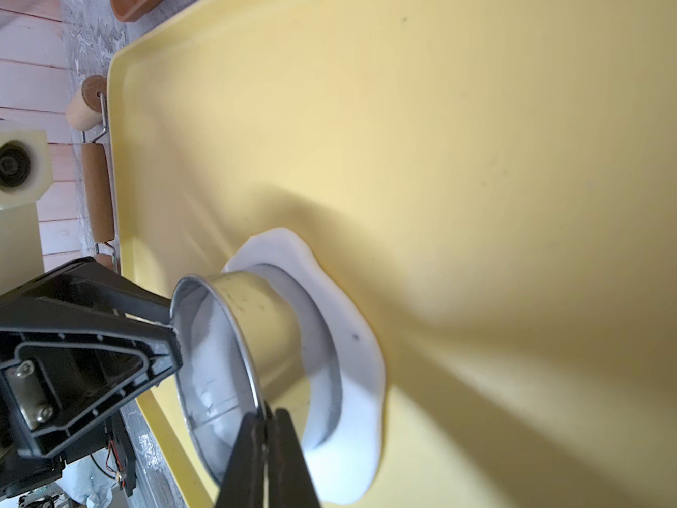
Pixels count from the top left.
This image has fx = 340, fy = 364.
Looking at this photo, is point (509, 178) farther from the camera than point (141, 355)?
[A] No [B] Yes
=> [A] No
If you stretched a string from point (543, 245) straight to point (141, 355), how long would it be?
[A] 0.06 m [B] 0.27 m [C] 0.13 m [D] 0.03 m
=> [C] 0.13 m
Camera-to-point (225, 393) range?
[A] 0.19 m [B] 0.12 m
=> [B] 0.12 m
Compute the depth of point (445, 431) in camera coordinates.
[A] 0.10 m [B] 0.20 m
=> [A] 0.10 m
What distance is point (451, 311) from the camera at?
[A] 0.69 m [B] 0.09 m [C] 0.35 m [D] 0.18 m
=> [B] 0.09 m
how far is point (445, 431) from point (262, 332) in real life
[A] 0.03 m [B] 0.09 m [C] 0.05 m
=> [C] 0.05 m
hey which is further back, point (543, 245) or point (262, 332)
[A] point (543, 245) [B] point (262, 332)
=> [B] point (262, 332)
